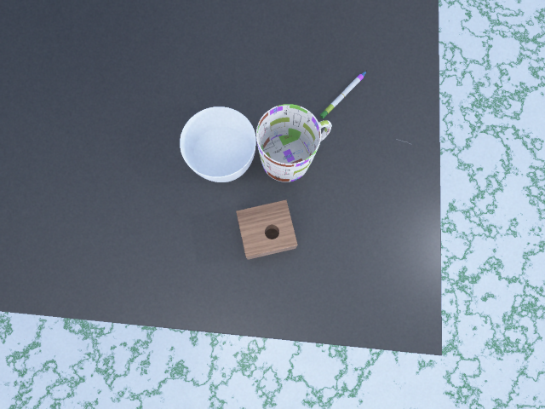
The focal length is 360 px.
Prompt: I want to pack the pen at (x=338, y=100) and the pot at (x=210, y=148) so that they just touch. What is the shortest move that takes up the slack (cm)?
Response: 13

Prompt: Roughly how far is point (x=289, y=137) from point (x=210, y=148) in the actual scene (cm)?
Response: 14

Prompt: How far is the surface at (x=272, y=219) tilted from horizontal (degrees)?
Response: 0

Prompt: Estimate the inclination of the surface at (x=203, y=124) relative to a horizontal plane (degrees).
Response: 79

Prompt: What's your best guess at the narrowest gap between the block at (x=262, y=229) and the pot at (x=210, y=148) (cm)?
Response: 6

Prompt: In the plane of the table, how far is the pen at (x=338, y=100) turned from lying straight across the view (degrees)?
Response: 47

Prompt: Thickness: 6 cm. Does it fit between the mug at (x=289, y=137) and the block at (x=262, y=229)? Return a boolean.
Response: false

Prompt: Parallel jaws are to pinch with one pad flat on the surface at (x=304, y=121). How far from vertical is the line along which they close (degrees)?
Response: 87

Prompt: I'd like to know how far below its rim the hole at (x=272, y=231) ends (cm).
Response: 4

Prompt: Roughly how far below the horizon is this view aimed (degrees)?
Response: 77

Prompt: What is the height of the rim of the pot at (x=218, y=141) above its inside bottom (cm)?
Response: 6

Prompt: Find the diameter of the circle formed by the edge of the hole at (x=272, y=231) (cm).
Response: 2

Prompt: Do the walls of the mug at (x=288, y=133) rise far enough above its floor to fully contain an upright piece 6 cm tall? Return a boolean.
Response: true

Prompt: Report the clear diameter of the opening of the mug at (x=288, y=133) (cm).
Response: 9

